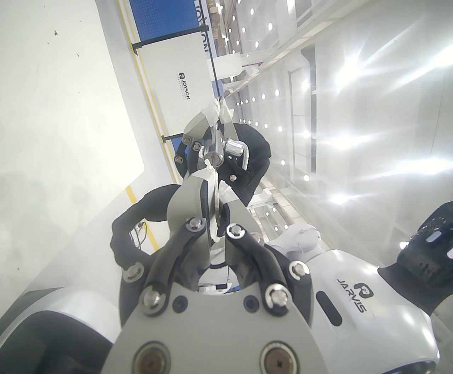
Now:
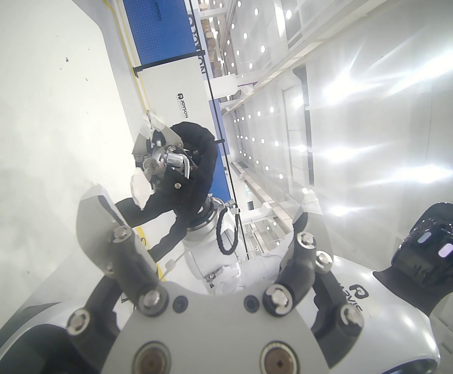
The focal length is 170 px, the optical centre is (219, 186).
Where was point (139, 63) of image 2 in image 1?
[138, 40]
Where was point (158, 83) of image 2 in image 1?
[157, 61]
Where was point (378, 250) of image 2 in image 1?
[375, 239]
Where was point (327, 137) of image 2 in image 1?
[333, 124]
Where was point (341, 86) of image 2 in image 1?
[351, 70]
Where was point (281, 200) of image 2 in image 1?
[281, 187]
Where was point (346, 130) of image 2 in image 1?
[353, 117]
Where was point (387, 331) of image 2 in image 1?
[390, 332]
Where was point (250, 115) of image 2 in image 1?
[254, 98]
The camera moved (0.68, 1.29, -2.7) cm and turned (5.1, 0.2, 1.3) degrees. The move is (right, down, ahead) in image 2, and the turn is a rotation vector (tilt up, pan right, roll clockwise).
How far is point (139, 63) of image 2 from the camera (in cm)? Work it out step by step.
Same point in image 1: (138, 40)
Lens distortion: too large to triangulate
Depth by eye ≈ 247.6 cm
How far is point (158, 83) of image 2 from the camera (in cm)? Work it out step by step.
Same point in image 1: (157, 61)
Lens distortion: too large to triangulate
Depth by eye ≈ 258.9 cm
